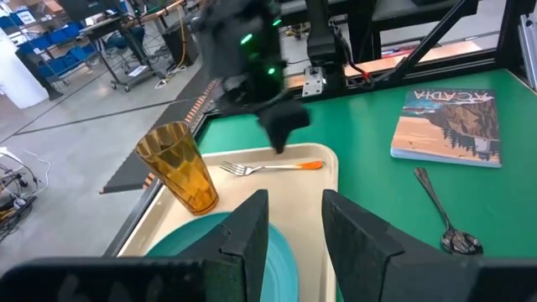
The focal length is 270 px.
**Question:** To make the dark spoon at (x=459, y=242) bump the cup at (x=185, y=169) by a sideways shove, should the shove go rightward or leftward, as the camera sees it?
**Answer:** Leftward.

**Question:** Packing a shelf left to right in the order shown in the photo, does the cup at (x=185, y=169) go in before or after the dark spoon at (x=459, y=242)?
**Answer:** Before.

